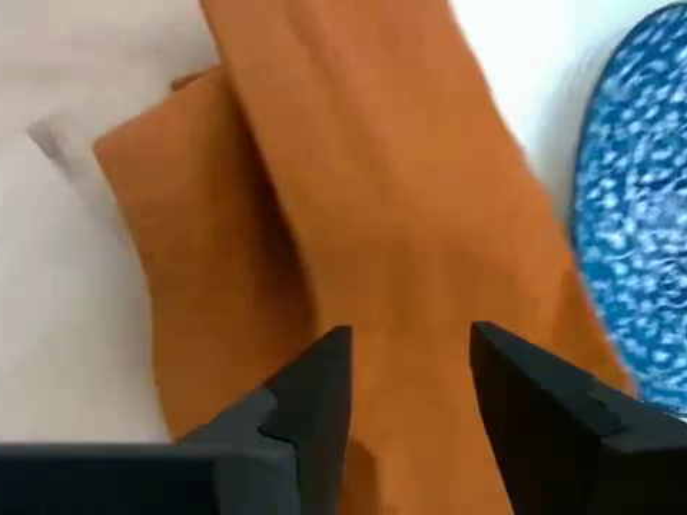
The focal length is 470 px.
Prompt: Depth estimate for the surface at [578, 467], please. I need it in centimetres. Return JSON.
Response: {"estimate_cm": 5.9}

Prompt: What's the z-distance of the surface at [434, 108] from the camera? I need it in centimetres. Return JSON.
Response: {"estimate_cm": 17.1}

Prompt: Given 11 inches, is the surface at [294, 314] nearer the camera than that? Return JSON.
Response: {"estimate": true}

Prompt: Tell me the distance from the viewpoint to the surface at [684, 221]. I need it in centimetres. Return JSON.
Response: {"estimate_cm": 24.3}

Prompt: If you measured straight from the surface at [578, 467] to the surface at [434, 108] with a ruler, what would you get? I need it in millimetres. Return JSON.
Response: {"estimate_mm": 140}

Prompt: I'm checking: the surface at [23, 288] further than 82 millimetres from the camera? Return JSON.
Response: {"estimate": true}

